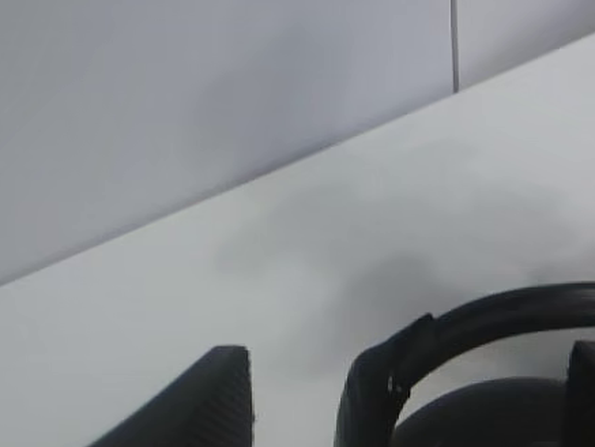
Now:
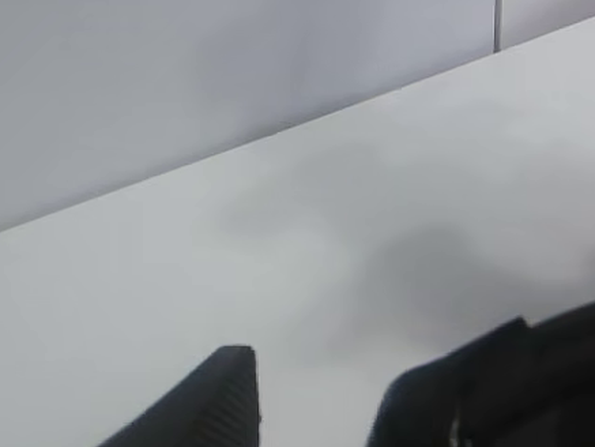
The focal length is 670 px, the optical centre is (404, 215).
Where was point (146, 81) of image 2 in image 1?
[149, 138]
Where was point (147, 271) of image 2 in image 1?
[158, 303]
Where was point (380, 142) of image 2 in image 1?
[355, 180]
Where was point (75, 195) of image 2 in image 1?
[89, 239]
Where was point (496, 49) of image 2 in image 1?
[455, 90]
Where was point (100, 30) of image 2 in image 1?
[109, 98]
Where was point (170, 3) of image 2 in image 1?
[169, 71]
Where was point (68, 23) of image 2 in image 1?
[83, 95]
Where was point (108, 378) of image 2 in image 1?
[131, 395]
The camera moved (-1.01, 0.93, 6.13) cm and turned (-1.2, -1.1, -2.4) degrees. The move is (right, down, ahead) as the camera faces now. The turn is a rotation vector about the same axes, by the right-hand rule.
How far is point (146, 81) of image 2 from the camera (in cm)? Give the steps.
Match in image 1: (149, 138)
Lens distortion: small
Corrected for the turn = (149, 138) rotated by (1.2, 1.1, 2.4) degrees = (167, 114)
Parallax in y = 114 - 81 = 33 px
Pixels from centre = 114 - 215 = -101 px
Depth = (focal length * move down - pixels from centre * move ahead) / parallax = (670 * 0.93 - (-101) * 6.13) / 33 = (623.1 - (-619.13)) / 33 = 1242.23 / 33 = 37.6 cm
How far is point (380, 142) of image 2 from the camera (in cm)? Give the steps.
Match in image 1: (355, 180)
Lens distortion: small
Corrected for the turn = (355, 180) rotated by (1.2, 1.1, 2.4) degrees = (370, 164)
Parallax in y = 164 - 142 = 22 px
Pixels from centre = 164 - 215 = -51 px
Depth = (focal length * move down - pixels from centre * move ahead) / parallax = (670 * 0.93 - (-51) * 6.13) / 22 = (623.1 - (-312.63)) / 22 = 935.73 / 22 = 42.5 cm
